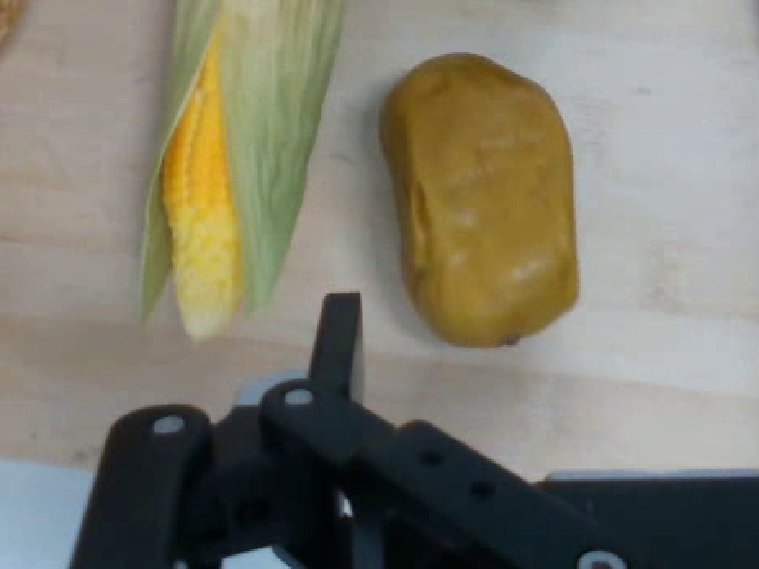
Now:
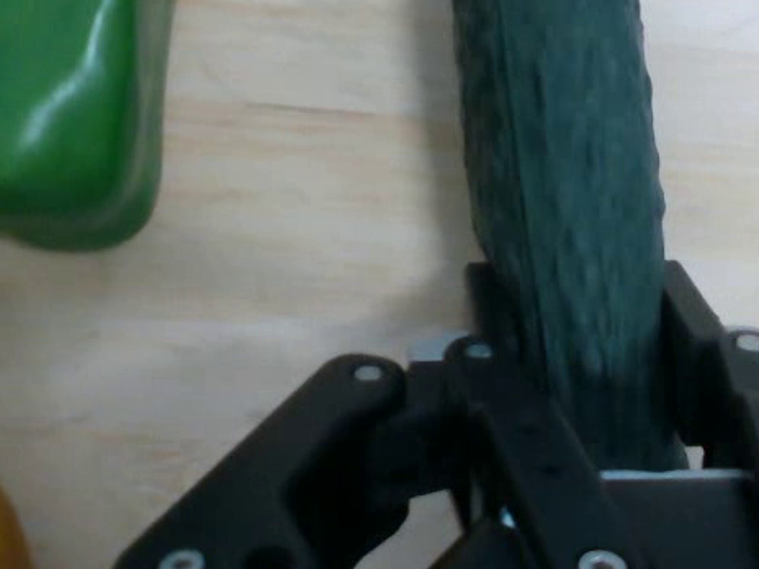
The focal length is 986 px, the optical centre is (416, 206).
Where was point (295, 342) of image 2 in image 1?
[660, 52]
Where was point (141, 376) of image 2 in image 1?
[574, 65]
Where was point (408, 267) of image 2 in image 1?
[727, 15]
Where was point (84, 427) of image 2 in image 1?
[545, 89]
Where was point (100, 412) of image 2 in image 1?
[553, 82]
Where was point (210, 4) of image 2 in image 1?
out of view
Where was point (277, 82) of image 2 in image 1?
out of view
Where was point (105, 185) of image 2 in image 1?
out of view
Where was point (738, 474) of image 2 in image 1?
on the gripper
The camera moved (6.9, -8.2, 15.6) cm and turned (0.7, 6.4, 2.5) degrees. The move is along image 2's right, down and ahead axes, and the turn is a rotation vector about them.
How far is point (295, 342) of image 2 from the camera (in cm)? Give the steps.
Same point in image 1: (660, 52)
Lens distortion: small
Corrected for the turn = (660, 52) rotated by (-0.7, -6.4, -2.5) degrees = (539, 59)
Shift in y = 59 - 342 = -283 px
Pixels from centre = 59 - 206 = -147 px
Depth = (focal length * move down - pixels from centre * move ahead) / shift = (986 * (-8.2) - (-147) * 15.6) / (-283) = (-8085.2 - (-2293.2)) / (-283) = -5792 / (-283) = 20.5 cm
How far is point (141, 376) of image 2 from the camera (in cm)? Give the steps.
Same point in image 1: (574, 65)
Lens distortion: small
Corrected for the turn = (574, 65) rotated by (-0.7, -6.4, -2.5) degrees = (456, 74)
Shift in x = 456 - 141 = 315 px
Pixels from centre = 456 - 416 = 40 px
Depth = (focal length * move right - pixels from centre * move ahead) / shift = (986 * 6.9 - 40 * 15.6) / 315 = (6803.4 - 624) / 315 = 6179.4 / 315 = 19.6 cm
